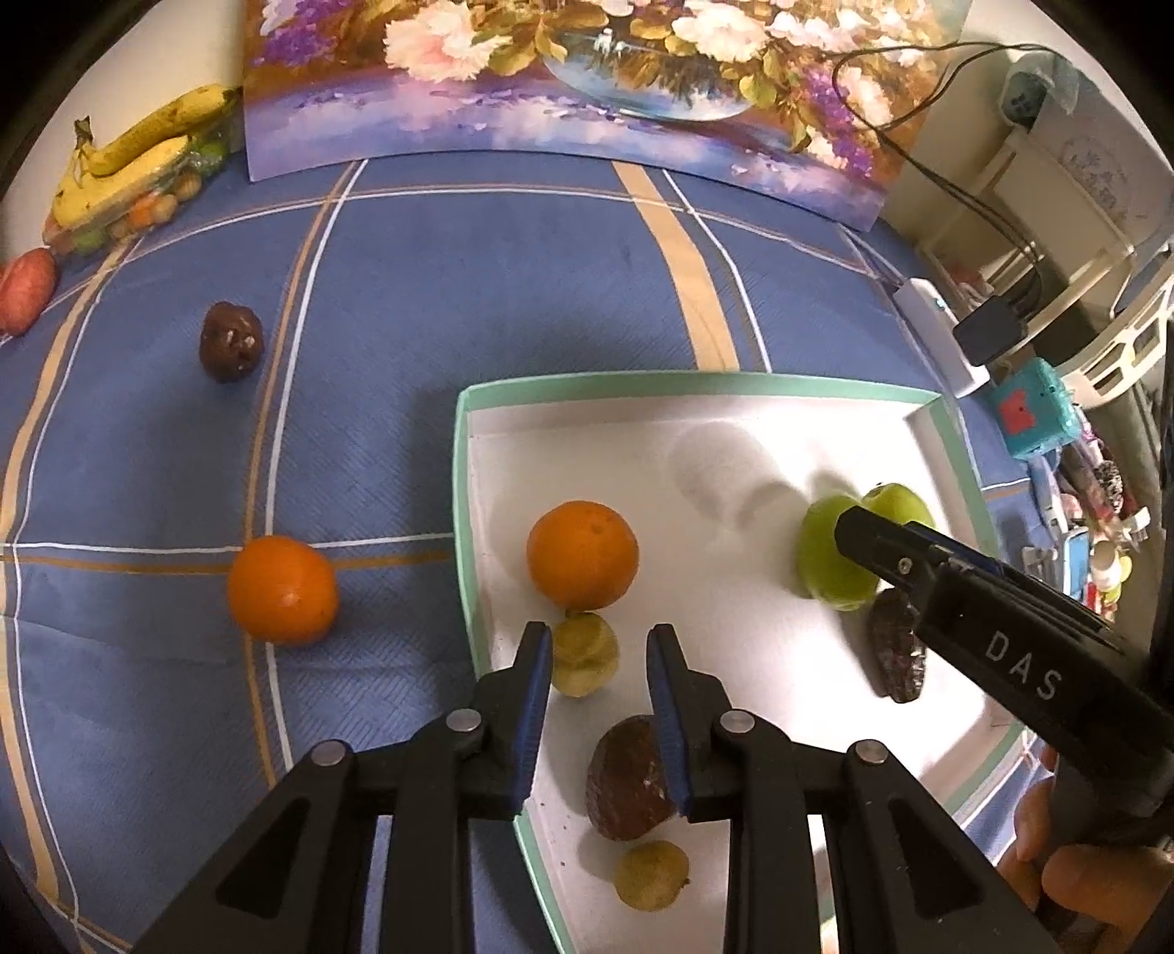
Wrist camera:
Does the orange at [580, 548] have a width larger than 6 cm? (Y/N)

N.

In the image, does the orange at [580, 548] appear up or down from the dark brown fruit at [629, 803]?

Up.

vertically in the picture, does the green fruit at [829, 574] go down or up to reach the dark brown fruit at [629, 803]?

Down.

